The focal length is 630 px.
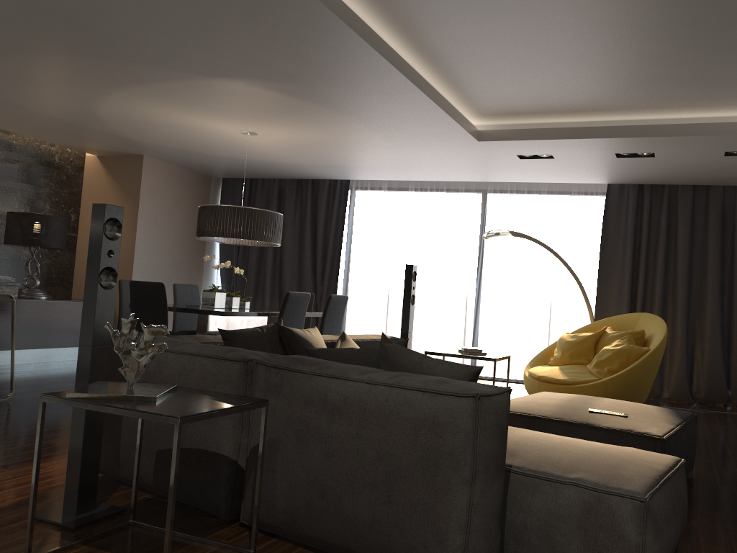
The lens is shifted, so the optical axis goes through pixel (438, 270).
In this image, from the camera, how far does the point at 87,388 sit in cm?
220

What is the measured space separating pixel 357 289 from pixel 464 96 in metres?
4.07

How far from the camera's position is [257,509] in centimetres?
231

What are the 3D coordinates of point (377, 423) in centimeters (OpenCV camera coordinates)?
(-21, 53, 221)

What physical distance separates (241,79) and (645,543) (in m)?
4.08

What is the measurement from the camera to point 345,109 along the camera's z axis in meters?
5.26

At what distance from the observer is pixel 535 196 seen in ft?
26.9

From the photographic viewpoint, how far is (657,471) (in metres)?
2.36

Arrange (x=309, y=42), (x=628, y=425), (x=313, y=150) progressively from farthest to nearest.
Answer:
(x=313, y=150), (x=309, y=42), (x=628, y=425)

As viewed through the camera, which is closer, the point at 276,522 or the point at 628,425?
the point at 276,522

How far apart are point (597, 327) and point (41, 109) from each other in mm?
5784

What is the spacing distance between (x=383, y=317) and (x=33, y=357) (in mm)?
4063

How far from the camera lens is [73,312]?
7227 mm

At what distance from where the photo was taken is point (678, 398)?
24.2 feet

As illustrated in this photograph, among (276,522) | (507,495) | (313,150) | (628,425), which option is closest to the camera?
(507,495)

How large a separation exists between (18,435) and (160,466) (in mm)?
1613

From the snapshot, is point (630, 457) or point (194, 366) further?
point (194, 366)

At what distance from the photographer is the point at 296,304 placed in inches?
217

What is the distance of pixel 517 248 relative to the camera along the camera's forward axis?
8.18m

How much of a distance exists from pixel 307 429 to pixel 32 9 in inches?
123

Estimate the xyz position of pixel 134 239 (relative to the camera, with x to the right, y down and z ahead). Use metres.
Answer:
(-3.67, -0.37, 7.67)

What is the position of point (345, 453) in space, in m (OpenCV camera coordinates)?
(-0.33, 0.65, 2.25)

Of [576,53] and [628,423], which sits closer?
[628,423]
